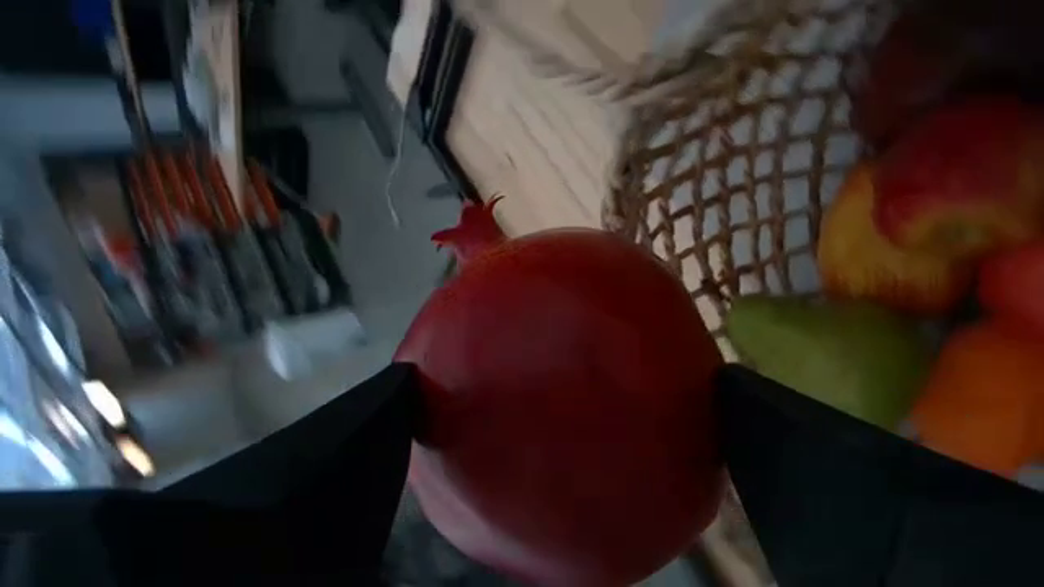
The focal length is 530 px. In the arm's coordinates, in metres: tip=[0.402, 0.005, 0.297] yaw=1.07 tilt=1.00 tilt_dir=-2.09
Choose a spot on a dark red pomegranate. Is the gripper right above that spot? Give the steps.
Dark red pomegranate: at (561, 400)
Going straight down, the gripper lands at: (574, 390)
Offset right in the image: about 0.011 m, after correcting for the viewing angle (in raw pixels, the point is left of the landing spot)
Offset up in the image: about 0.007 m
Image right, in the arm's axes = (cos(yaw), sin(yaw)) = (cos(1.07), sin(1.07)) = (0.480, 0.877)
Image up, in the arm's axes = (-sin(yaw), cos(yaw)) = (-0.877, 0.480)
Move = offset right * image right + offset up * image up = 0.011 * (0.480, 0.877) + 0.007 * (-0.877, 0.480) = (-0.001, 0.013) m
Target = tip + move = (0.402, 0.005) + (-0.001, 0.013) = (0.401, 0.018) m
Distance to move = sqrt((-0.001)^2 + 0.013^2) = 0.013 m
Lined up (within 0.02 m)? 0.013 < 0.02, so yes
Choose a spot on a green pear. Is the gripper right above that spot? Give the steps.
Green pear: at (832, 353)
Going straight down, the gripper lands at: (574, 390)
Offset right in the image: about -0.035 m, after correcting for the viewing angle (in raw pixels, the point is right of the landing spot)
Offset up in the image: about -0.051 m, after correcting for the viewing angle (in raw pixels, the point is above the landing spot)
Image right, in the arm's axes = (cos(yaw), sin(yaw)) = (cos(1.07), sin(1.07)) = (0.480, 0.877)
Image up, in the arm's axes = (-sin(yaw), cos(yaw)) = (-0.877, 0.480)
Move = offset right * image right + offset up * image up = -0.035 * (0.480, 0.877) + (-0.051) * (-0.877, 0.480) = (0.028, -0.055) m
Target = tip + move = (0.402, 0.005) + (0.028, -0.055) = (0.430, -0.050) m
Distance to move = sqrt(0.028^2 + (-0.055)^2) = 0.062 m
Lined up (within 0.02 m)? 0.062 >= 0.02, so no
